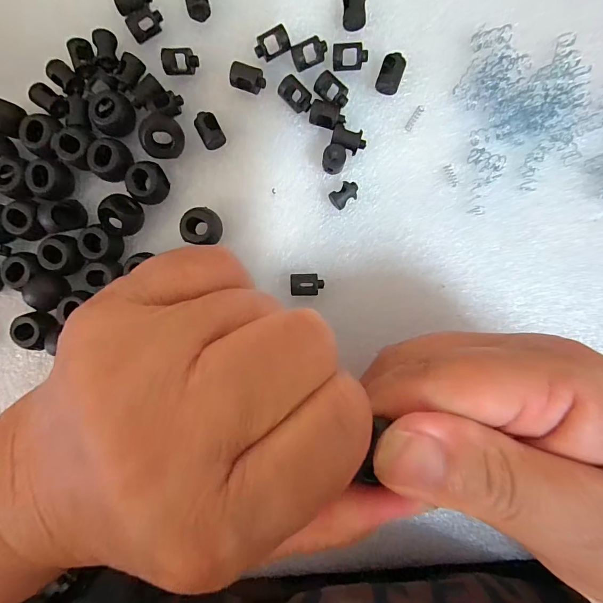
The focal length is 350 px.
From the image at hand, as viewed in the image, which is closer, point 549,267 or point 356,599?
point 356,599

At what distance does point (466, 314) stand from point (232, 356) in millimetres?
124

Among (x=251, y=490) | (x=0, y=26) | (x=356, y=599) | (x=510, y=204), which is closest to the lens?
(x=251, y=490)

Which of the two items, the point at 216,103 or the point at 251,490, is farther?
the point at 216,103

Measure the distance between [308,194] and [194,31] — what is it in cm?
8.7

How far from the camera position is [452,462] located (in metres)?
0.09

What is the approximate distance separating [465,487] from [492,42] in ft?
0.56

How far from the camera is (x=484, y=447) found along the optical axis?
8.8 centimetres

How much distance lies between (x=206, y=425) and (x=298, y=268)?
0.10 metres

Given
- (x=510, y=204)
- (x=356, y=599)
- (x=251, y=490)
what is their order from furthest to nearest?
(x=510, y=204), (x=356, y=599), (x=251, y=490)

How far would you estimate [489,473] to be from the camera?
0.09 metres

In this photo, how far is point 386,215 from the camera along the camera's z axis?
0.16 metres

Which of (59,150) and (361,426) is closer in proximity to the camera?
(361,426)

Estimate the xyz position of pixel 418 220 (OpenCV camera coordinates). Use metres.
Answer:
(0.053, -0.037, 0.161)

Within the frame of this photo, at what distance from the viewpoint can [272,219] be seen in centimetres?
16.4

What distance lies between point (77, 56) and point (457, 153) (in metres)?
0.17

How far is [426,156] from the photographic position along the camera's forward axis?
0.518 ft

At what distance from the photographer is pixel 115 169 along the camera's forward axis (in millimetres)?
152

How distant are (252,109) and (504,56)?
0.11 meters

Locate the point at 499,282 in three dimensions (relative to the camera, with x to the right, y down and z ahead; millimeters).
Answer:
(90, -9, 161)

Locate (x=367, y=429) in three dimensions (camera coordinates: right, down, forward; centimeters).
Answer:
(1.5, 2.9, 8.1)

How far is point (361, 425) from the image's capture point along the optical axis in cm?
8.0

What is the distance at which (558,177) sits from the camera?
0.15 metres
